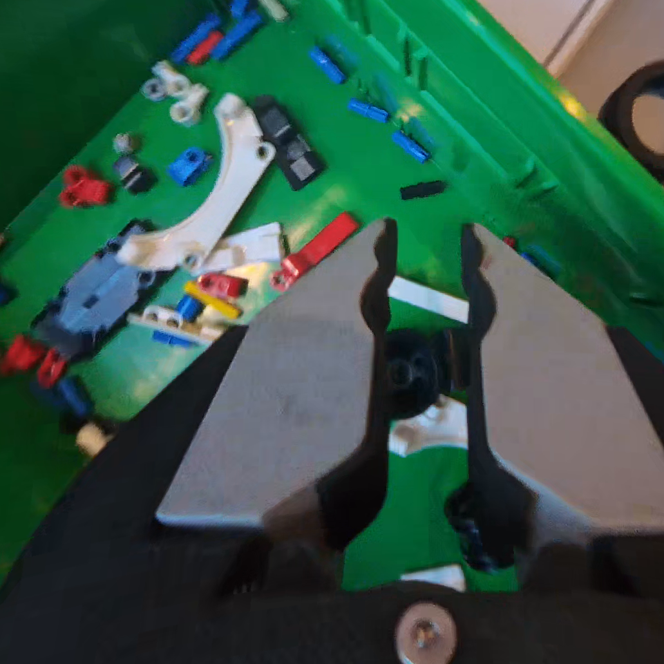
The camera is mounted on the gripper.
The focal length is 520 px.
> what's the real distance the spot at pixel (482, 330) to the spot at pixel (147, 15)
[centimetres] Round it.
17cm
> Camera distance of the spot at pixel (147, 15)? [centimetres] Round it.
19cm
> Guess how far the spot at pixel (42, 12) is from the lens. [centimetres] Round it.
16cm
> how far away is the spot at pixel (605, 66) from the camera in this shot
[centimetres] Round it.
18cm
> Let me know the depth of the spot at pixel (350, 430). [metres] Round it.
0.08m
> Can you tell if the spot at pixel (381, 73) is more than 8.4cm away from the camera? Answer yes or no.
yes
